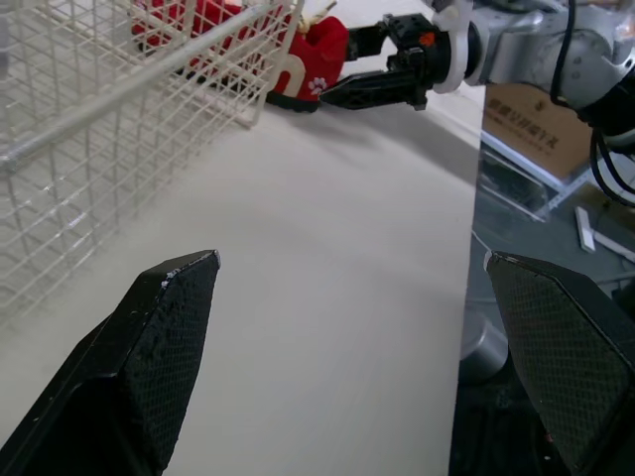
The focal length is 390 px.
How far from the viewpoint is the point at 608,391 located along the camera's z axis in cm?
6.0

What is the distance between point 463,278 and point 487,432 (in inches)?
5.74

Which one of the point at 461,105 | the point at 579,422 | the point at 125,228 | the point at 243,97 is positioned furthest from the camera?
the point at 461,105

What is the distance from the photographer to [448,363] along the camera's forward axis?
23.5 cm

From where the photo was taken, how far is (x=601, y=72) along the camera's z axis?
0.313 metres

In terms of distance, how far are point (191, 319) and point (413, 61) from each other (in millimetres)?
287

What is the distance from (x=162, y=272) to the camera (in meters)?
0.076

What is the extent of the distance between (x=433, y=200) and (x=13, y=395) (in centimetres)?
29.1

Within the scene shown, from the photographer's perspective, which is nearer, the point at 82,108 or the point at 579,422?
the point at 579,422

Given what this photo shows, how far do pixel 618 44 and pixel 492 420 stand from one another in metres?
0.321

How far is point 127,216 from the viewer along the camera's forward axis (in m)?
0.212

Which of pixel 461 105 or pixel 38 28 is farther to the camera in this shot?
pixel 461 105

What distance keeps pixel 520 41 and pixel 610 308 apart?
0.324 meters

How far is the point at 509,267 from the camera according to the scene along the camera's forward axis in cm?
9.0

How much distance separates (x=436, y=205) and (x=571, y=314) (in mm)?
262

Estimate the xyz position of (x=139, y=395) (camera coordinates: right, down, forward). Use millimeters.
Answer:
(-28, 25, 61)

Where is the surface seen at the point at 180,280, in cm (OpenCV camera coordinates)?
(-2.7, 0.9, 7.6)

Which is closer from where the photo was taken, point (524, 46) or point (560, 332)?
point (560, 332)

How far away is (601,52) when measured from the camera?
0.305 m

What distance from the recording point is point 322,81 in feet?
0.997

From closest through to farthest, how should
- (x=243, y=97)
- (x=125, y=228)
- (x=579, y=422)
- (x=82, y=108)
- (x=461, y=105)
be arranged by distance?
(x=579, y=422), (x=82, y=108), (x=125, y=228), (x=243, y=97), (x=461, y=105)

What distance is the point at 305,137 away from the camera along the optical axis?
12.24 inches

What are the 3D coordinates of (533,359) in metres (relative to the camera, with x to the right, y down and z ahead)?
(0.044, 0.026, 0.080)
